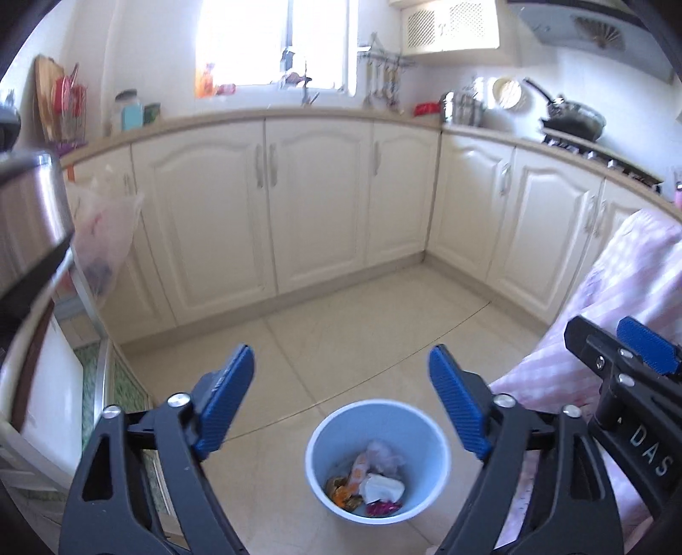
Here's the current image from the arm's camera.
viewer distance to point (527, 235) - 89.4 cm
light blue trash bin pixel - (421, 431)
